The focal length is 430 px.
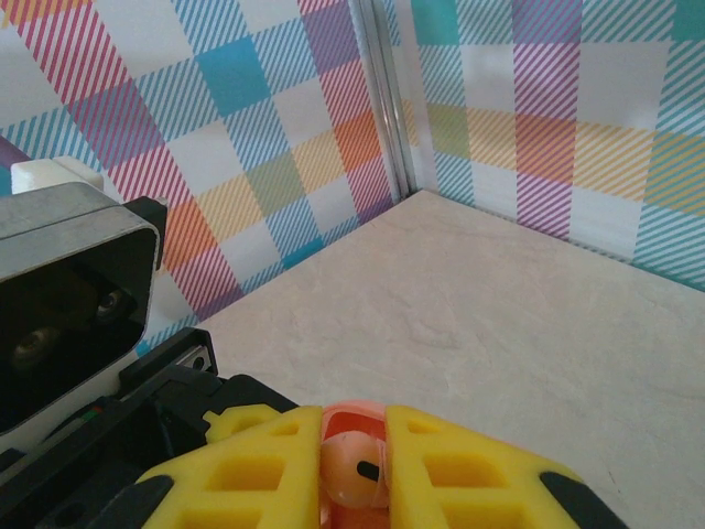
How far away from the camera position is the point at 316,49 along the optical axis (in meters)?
0.676

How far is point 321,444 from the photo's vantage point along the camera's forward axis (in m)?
0.085

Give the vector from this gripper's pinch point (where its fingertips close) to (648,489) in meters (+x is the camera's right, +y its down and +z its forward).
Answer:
(0.238, 0.143, 0.249)

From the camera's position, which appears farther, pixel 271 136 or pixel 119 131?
pixel 271 136

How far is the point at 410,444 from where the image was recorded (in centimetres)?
7.2

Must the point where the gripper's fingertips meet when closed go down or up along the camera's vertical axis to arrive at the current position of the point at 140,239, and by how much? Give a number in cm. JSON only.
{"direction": "up", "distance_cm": 4.1}

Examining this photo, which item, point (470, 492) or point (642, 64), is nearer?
point (470, 492)

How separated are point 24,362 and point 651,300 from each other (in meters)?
0.571

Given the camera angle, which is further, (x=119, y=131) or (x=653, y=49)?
(x=119, y=131)

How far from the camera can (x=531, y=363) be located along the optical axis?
1.514 feet

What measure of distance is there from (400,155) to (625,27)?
434 millimetres

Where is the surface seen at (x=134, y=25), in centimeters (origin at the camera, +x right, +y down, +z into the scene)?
(-26.3, -29.8, 53.1)

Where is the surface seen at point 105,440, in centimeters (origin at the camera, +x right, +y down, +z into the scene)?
(-6.4, 4.6, 11.3)

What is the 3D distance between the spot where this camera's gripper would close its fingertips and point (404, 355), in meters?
0.433

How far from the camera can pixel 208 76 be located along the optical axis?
601 millimetres

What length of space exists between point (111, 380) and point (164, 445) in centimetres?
2.7

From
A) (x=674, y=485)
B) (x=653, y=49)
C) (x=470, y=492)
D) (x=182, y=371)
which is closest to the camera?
(x=470, y=492)

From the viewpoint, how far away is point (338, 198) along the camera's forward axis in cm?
80.6

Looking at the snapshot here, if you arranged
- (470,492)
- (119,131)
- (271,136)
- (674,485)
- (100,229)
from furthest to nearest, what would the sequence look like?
(271,136) → (119,131) → (674,485) → (100,229) → (470,492)

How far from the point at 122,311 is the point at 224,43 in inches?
23.58

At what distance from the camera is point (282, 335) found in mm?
599

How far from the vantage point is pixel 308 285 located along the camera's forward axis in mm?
673

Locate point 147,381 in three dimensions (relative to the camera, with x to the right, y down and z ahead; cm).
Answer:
(-6.6, 3.8, 14.2)

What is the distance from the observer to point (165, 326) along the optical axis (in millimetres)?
703

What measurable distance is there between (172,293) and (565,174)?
23.70 inches

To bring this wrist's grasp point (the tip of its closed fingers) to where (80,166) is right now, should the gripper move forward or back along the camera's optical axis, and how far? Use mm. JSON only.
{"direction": "forward", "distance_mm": 31}

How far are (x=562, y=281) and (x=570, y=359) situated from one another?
12.6 centimetres
